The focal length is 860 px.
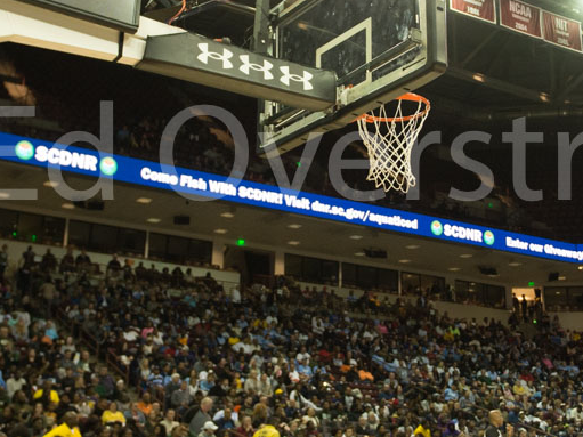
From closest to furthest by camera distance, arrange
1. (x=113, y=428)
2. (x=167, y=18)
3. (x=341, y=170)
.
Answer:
(x=167, y=18)
(x=113, y=428)
(x=341, y=170)

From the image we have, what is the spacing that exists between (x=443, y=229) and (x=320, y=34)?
1920cm

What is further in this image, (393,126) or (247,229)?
(247,229)

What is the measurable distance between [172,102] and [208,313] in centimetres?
801

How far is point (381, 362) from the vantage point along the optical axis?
73.0 ft

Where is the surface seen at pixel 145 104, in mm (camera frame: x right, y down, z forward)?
(-4350, -3426, 25517)

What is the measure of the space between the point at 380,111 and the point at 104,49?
190 inches

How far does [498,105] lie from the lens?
26.9 metres

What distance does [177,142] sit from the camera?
77.9 feet

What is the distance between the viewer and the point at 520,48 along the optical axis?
22.1 m

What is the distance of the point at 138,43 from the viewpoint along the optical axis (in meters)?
5.92

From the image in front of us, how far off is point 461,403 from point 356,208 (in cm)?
595

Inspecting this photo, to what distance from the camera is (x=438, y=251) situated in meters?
28.0

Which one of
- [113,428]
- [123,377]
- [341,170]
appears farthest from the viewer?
[341,170]

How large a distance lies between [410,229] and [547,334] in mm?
7842

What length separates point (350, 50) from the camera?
649 cm

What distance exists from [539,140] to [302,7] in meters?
26.0

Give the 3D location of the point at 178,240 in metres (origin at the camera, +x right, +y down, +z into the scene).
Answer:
(-3.39, 0.62, 26.06)

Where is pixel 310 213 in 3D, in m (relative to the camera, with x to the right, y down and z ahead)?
(0.52, -0.14, 22.71)

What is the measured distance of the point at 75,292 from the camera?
19.8 meters

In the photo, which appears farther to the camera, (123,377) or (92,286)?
(92,286)

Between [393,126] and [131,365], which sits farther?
[131,365]

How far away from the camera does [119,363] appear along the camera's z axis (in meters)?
17.4
